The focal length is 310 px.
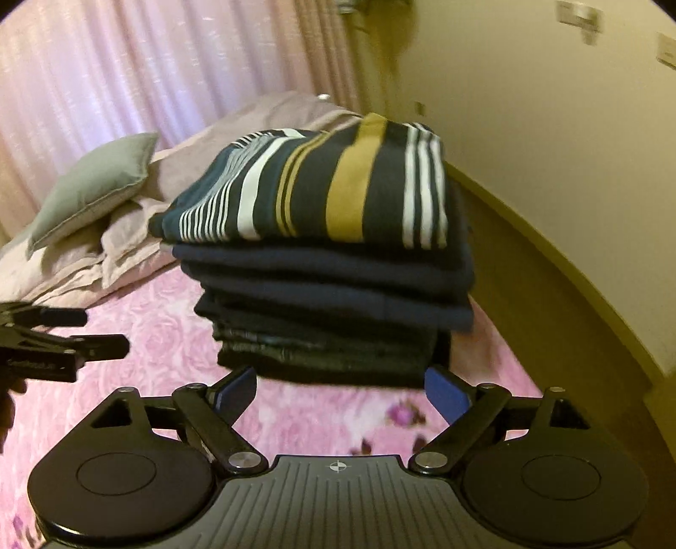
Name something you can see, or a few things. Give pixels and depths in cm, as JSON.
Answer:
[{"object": "cream wall", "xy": [551, 126], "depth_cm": 97.4}, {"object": "shirt", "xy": [322, 190], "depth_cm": 27.6}]

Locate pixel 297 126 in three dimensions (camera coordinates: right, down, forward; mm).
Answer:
(-98, -371, 730)

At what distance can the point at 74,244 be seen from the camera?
1.996 ft

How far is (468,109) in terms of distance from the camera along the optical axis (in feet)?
4.615

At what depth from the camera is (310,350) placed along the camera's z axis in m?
0.431

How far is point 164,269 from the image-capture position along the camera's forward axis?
2.339ft

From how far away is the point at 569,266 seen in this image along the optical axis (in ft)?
3.772

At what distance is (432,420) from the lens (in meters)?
0.373

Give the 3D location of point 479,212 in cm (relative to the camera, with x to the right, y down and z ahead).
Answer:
(77.6, -34.6, 159.7)

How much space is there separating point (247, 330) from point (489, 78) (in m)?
1.503

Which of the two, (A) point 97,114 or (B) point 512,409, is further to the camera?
(A) point 97,114

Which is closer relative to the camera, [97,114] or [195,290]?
[195,290]

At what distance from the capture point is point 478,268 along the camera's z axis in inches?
52.99

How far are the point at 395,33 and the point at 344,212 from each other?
203.7 cm

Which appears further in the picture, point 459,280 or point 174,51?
point 174,51

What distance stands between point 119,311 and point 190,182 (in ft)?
1.198

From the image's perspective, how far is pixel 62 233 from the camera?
22.74 inches

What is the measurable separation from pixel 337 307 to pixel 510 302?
1.132 meters
